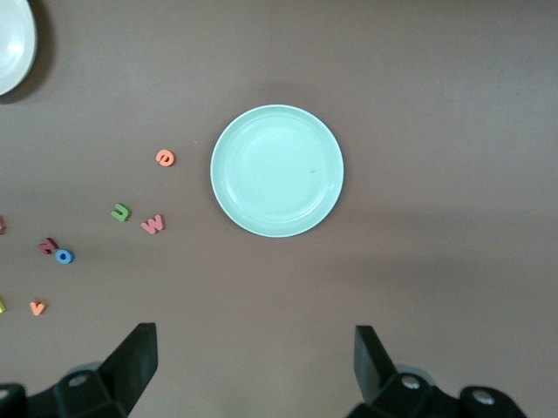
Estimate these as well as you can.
**please estimate depth for the green plate at (276, 171)
In inches, please. Spell it out.**
Twenty-one inches

**Can you estimate how wide the green plate at (276, 171) actually is in inches? Spell it out.**
Eight inches

